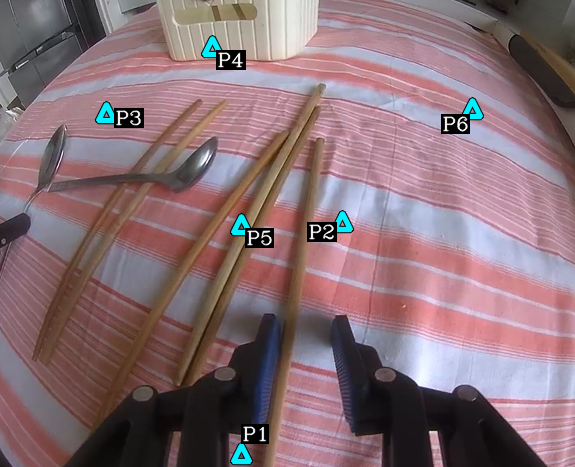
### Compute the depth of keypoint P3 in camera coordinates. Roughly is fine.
~0.22m

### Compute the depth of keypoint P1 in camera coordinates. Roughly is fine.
~0.09m

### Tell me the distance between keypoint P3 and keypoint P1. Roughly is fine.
~0.31m

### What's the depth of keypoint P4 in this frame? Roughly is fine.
~0.23m

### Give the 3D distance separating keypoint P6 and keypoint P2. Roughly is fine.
~0.20m

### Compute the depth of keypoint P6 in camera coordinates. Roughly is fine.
~0.20m

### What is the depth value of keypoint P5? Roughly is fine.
~0.15m

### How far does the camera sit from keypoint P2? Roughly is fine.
~0.15m

